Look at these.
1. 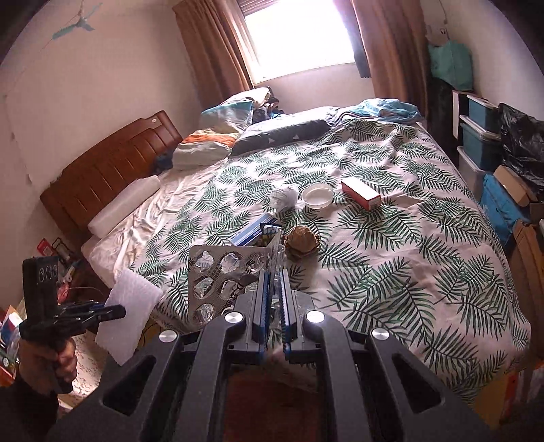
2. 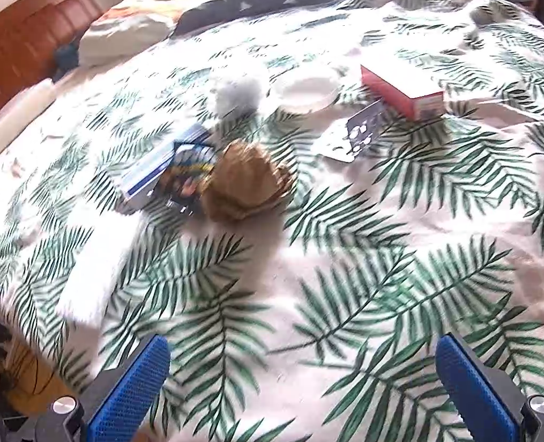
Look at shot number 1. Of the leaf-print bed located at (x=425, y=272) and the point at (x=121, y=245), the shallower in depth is the leaf-print bed located at (x=425, y=272).
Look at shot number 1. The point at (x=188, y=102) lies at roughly 82.3 inches from the camera.
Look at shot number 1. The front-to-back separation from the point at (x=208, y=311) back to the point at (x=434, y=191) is 11.1 inches.
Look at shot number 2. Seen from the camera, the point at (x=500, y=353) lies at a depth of 6.4 inches.
